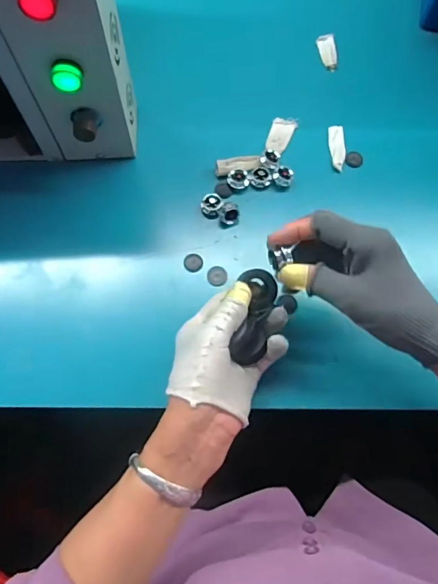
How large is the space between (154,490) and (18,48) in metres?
0.39

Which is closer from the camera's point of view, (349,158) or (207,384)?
(207,384)

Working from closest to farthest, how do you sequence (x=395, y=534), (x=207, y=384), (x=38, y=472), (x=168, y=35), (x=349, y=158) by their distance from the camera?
(x=207, y=384) → (x=395, y=534) → (x=349, y=158) → (x=168, y=35) → (x=38, y=472)

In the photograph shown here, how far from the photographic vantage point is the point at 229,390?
0.36 m

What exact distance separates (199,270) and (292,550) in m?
0.27

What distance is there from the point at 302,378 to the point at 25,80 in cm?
39.7

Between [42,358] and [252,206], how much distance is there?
0.29m

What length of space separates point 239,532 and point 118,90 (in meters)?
0.48

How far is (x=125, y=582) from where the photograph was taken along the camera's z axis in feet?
1.13

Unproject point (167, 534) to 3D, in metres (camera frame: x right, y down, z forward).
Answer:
(-0.041, 0.189, 0.355)

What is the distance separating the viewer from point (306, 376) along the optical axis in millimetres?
443

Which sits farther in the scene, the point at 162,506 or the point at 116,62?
the point at 116,62

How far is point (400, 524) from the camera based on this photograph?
47.7 centimetres

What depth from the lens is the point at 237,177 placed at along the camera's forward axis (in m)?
0.49

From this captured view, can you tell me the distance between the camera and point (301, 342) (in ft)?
1.46

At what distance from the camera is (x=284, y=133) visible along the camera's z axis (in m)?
0.53

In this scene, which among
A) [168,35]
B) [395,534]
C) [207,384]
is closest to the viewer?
[207,384]

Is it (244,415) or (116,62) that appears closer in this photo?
(244,415)

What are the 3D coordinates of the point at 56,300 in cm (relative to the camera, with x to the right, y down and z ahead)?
(-17.7, 0.8, 46.6)

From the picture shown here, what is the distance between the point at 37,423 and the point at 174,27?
2.776 feet

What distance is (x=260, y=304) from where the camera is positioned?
408 millimetres

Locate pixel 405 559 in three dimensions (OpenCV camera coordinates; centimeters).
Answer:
(18.3, 26.1, 45.3)

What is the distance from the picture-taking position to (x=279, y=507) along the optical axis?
50.1 cm
